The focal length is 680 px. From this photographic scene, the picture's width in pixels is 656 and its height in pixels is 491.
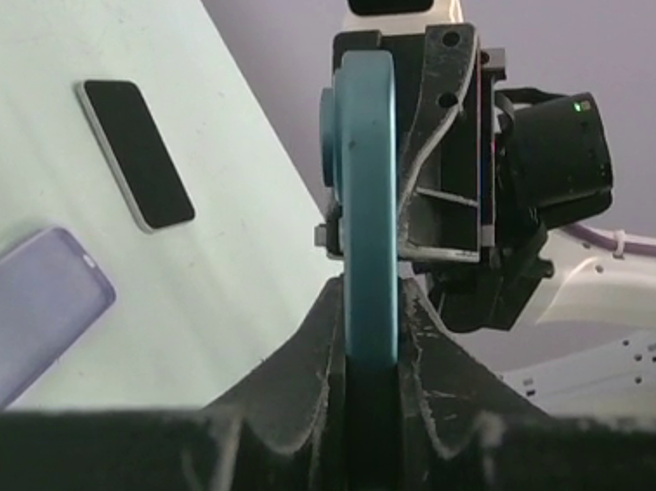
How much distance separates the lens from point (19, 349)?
45.8 cm

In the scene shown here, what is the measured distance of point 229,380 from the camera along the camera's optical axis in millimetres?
607

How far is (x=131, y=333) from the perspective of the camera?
0.537 metres

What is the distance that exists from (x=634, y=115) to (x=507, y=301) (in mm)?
457

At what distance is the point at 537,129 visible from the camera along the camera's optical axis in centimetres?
34.9

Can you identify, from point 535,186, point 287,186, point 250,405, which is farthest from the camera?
point 287,186

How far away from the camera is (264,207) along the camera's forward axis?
30.14 inches

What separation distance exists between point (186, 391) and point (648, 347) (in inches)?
14.47

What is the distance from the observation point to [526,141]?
1.145 feet

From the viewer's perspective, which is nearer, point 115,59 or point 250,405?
point 250,405

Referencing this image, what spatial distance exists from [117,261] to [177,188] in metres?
0.113

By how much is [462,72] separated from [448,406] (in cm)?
22.3

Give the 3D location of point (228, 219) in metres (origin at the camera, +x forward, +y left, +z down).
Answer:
(0.700, 0.100, -0.027)

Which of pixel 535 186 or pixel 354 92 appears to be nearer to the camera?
pixel 354 92

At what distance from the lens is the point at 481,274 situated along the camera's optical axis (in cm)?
38.7

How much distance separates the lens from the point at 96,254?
0.542 meters

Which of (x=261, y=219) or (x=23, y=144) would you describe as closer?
(x=23, y=144)

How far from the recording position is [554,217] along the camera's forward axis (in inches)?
14.97

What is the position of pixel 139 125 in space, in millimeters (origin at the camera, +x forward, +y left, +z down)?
(636, 173, -111)

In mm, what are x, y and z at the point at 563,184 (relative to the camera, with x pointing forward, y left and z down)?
(350, -125, -32)

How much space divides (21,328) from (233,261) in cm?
24.4

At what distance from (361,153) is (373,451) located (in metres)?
0.044

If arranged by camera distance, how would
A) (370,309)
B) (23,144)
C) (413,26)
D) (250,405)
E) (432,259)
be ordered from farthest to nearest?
1. (23,144)
2. (413,26)
3. (432,259)
4. (370,309)
5. (250,405)
